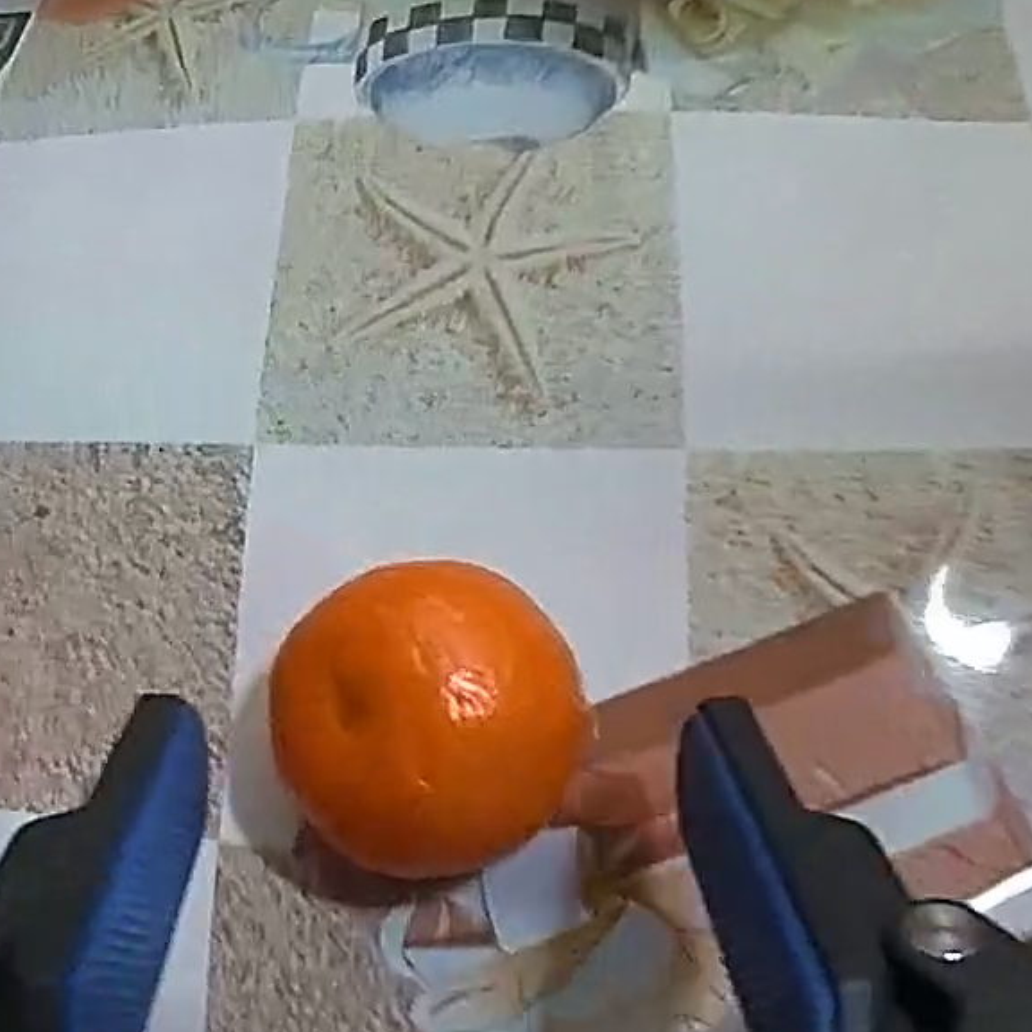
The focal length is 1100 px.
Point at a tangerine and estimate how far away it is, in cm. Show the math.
Position in the image: (432, 724)
Edge pixels: (343, 584), (513, 850)
Apparent size = sqrt((513 - 343)^2 + (850 - 584)^2) = 316 px
Actual size: about 3.8 cm
Distance from the camera = focal length * actual size / apparent size = 1100 * 3.8 / 316 = 13.2 cm
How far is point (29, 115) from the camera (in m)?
0.206
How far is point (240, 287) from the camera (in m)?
0.184
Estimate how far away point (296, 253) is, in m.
0.184
